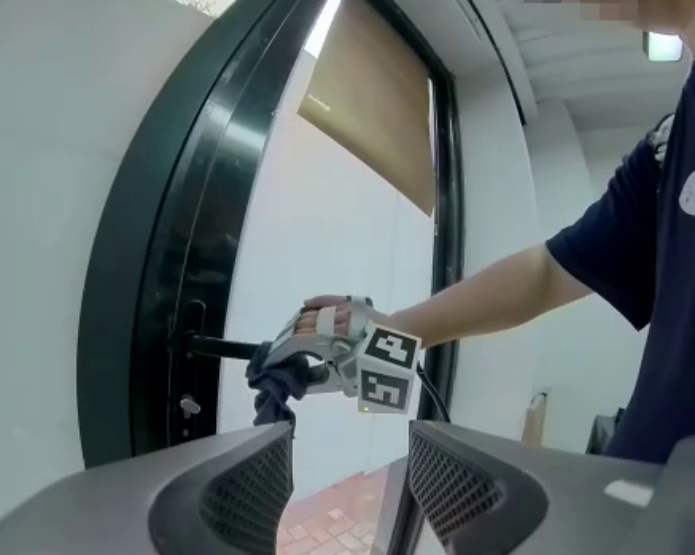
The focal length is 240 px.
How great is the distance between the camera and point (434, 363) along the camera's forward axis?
825 millimetres

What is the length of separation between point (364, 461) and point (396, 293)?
19.06 inches

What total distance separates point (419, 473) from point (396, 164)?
0.740 m

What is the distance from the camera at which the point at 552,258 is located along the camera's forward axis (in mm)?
271

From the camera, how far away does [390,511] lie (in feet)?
2.231

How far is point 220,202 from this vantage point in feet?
1.086

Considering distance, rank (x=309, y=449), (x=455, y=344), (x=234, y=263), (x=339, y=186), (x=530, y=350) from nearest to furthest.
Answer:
1. (x=234, y=263)
2. (x=309, y=449)
3. (x=339, y=186)
4. (x=530, y=350)
5. (x=455, y=344)

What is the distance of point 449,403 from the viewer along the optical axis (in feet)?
2.633

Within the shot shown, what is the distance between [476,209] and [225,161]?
0.918 metres

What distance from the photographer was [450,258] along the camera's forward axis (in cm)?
88.9

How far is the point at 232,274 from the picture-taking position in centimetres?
35.1

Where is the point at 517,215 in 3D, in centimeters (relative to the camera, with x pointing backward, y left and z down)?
(-81.1, -64.4, -25.4)

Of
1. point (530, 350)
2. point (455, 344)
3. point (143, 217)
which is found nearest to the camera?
point (143, 217)

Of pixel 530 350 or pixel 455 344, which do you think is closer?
pixel 530 350

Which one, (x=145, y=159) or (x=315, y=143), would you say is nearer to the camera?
(x=145, y=159)

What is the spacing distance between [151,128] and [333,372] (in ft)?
1.262

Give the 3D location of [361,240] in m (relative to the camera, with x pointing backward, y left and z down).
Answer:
(-0.580, -0.034, -0.089)

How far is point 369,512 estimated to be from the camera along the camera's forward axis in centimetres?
58.8

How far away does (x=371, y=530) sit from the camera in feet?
1.913

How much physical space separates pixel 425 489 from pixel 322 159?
21.95 inches

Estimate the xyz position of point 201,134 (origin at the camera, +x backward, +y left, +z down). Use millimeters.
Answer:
(-290, 202, -208)

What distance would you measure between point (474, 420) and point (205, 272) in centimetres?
96.4
